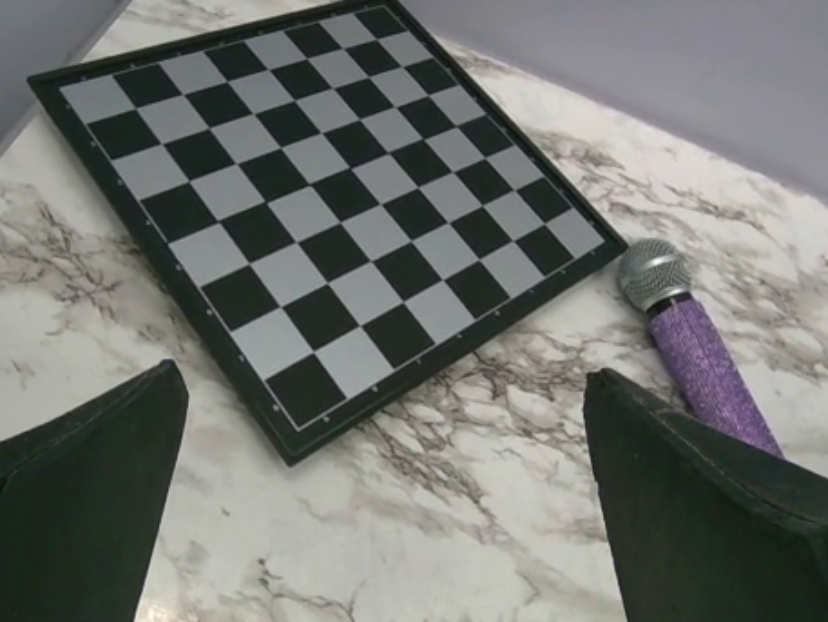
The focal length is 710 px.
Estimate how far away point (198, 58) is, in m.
0.524
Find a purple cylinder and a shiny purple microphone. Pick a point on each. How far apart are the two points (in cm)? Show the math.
Purple cylinder: at (700, 361), depth ≈ 49.1 cm
Shiny purple microphone: at (651, 271), depth ≈ 51.5 cm
Offset in the image plane ≈ 6.9 cm
Depth offset = 51.5 - 49.1 = 2.4 cm
Distance = √(offset in the image plane² + depth offset²) = √(6.9² + 2.4²) = 7.3 cm
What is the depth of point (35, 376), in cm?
39.1
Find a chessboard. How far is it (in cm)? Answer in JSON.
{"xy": [348, 220], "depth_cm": 48.4}
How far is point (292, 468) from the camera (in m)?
0.405
